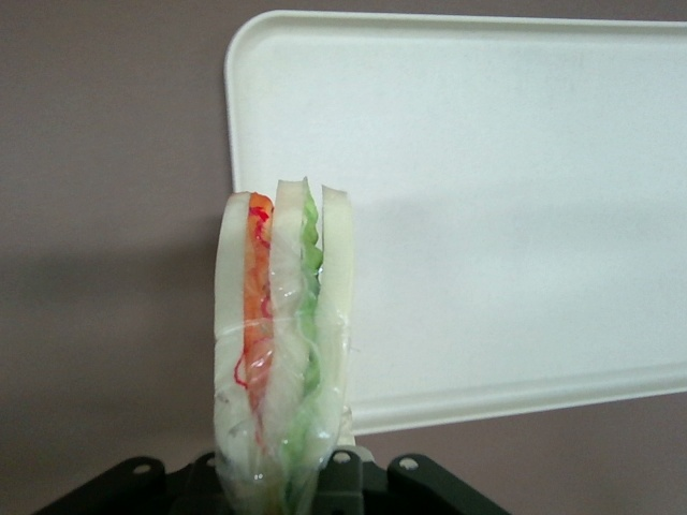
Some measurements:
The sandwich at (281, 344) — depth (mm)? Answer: About 127 mm
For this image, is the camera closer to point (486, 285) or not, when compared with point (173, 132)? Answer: No
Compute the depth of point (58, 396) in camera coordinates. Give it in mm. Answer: About 262 mm
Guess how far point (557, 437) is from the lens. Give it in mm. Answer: About 327 mm
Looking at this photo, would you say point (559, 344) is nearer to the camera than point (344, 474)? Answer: No
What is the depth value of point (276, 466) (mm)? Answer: About 110 mm
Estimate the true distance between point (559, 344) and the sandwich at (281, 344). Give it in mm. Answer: About 263 mm
